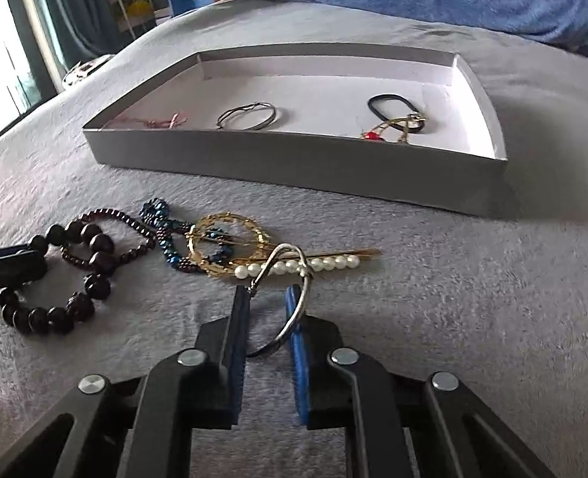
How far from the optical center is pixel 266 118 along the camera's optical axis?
24.7cm

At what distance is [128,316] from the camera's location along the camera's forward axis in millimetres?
133

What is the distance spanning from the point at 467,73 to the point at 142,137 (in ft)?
0.849

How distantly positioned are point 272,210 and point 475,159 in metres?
0.109

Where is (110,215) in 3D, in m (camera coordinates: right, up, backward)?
(-0.117, 0.014, -0.183)

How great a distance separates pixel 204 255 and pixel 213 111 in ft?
0.559

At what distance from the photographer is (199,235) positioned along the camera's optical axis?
0.506 feet

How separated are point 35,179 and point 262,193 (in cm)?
23.9

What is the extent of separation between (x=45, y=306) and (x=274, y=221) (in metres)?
0.138

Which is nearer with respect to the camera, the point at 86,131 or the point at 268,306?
the point at 268,306

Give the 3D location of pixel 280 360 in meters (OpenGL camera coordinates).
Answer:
(-0.005, -0.046, -0.116)

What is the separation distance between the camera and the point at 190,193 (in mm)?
192

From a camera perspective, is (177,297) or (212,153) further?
(212,153)

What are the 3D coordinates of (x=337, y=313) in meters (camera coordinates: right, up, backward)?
(0.018, -0.030, -0.128)

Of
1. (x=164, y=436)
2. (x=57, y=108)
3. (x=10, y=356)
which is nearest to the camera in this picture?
(x=164, y=436)

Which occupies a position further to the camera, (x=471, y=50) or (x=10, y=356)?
(x=471, y=50)

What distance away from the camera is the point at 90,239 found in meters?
0.163

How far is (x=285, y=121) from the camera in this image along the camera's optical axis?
0.789 ft

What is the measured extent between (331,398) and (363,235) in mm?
99

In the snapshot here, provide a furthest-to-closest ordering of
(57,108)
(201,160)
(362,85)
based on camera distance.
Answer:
(57,108), (362,85), (201,160)

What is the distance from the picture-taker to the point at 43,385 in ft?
0.343

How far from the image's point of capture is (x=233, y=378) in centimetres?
7.4

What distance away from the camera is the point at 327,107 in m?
0.249
